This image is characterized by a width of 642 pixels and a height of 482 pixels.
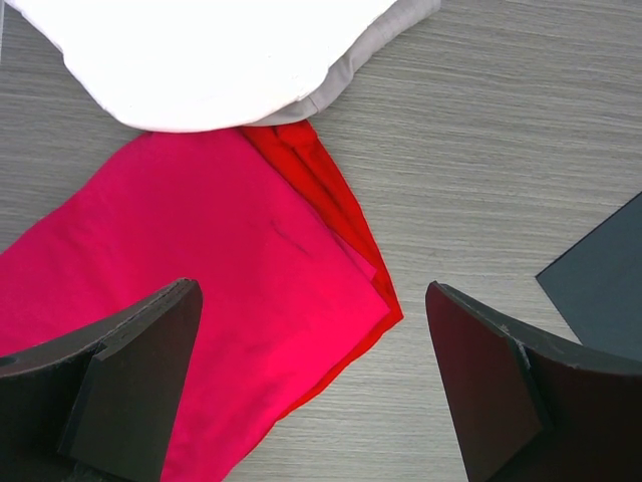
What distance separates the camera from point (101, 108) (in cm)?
30.2

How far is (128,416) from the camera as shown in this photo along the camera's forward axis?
0.307 ft

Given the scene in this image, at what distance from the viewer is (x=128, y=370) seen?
0.093 meters

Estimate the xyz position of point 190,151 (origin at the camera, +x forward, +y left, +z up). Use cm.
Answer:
(27.9, 9.4, 6.5)

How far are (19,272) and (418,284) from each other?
0.298 meters

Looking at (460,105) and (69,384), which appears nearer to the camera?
(69,384)

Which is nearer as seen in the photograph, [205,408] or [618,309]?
[205,408]

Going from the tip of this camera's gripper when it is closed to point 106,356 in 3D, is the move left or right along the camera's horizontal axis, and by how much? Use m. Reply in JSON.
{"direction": "left", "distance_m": 0.042}

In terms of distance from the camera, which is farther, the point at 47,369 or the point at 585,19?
the point at 585,19

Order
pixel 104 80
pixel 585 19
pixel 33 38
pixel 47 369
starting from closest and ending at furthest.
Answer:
pixel 47 369 < pixel 104 80 < pixel 33 38 < pixel 585 19

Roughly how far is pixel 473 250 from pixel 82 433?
0.305 meters

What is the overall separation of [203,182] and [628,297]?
1.198ft

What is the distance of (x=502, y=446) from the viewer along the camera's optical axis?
0.090 m

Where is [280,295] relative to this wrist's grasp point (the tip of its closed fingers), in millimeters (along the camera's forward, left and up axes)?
(137, 27, -20)

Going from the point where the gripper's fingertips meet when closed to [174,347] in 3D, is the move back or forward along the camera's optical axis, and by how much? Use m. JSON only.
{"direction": "back", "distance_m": 0.026}

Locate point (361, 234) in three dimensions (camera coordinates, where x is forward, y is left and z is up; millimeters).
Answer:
(309, -31, 7)

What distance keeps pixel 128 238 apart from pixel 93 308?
0.056 metres

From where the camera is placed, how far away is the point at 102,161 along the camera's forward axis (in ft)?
0.993

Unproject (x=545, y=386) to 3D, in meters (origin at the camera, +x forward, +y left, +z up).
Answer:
(0.074, -0.042, -0.027)

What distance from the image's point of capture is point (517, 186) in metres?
0.326

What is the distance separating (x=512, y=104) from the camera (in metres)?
0.323

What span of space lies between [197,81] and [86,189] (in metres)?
0.114

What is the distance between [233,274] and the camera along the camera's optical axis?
286 millimetres

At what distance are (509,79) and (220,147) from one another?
240mm

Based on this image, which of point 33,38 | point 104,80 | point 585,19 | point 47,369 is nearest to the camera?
point 47,369

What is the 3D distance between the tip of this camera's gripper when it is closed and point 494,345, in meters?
0.071

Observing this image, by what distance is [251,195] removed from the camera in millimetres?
284
